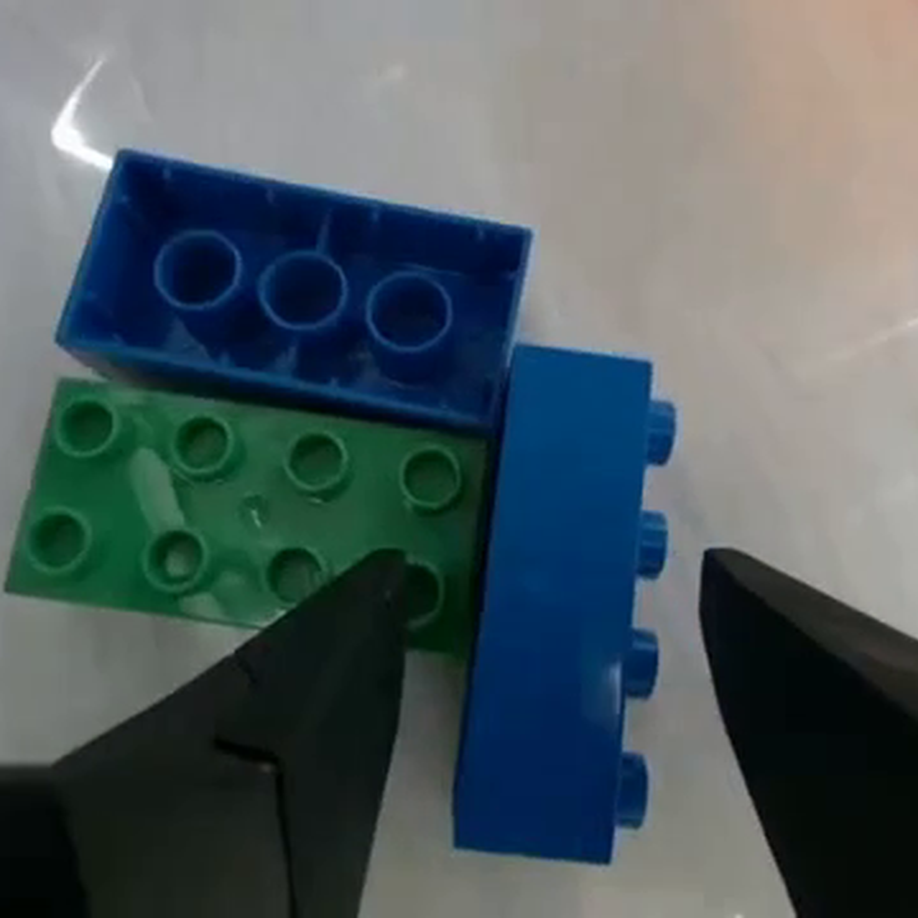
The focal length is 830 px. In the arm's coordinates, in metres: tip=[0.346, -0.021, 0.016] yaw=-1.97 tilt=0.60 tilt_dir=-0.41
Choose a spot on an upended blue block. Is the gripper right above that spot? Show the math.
Upended blue block: at (554, 600)
Spot straight below the gripper: (575, 591)
Offset right in the image ~ -0.003 m
Offset up in the image ~ -0.001 m
Image right, in the arm's axes = (cos(yaw), sin(yaw)) = (cos(-1.97), sin(-1.97)) = (-0.389, -0.921)
Image up, in the arm's axes = (-sin(yaw), cos(yaw)) = (0.921, -0.389)
Move = offset right * image right + offset up * image up = -0.003 * (-0.389, -0.921) + (-0.001) * (0.921, -0.389) = (0.000, 0.003) m
Goal = tip + move = (0.346, -0.021) + (0.000, 0.003) = (0.346, -0.018) m
Distance to move = sqrt(0.000**2 + 0.003**2) = 0.003 m
Lined up (within 0.02 m)? 0.003 < 0.02, so yes
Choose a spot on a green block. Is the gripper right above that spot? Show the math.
Green block: at (218, 511)
Spot straight below the gripper: (575, 591)
Offset right in the image ~ -0.051 m
Offset up in the image ~ 0.012 m
Image right, in the arm's axes = (cos(yaw), sin(yaw)) = (cos(-1.97), sin(-1.97)) = (-0.389, -0.921)
Image up, in the arm's axes = (-sin(yaw), cos(yaw)) = (0.921, -0.389)
Move = offset right * image right + offset up * image up = -0.051 * (-0.389, -0.921) + 0.012 * (0.921, -0.389) = (0.031, 0.042) m
Goal = tip + move = (0.346, -0.021) + (0.031, 0.042) = (0.377, 0.021) m
Distance to move = sqrt(0.031**2 + 0.042**2) = 0.052 m
Lined up (within 0.02 m)? 0.052 >= 0.02, so no
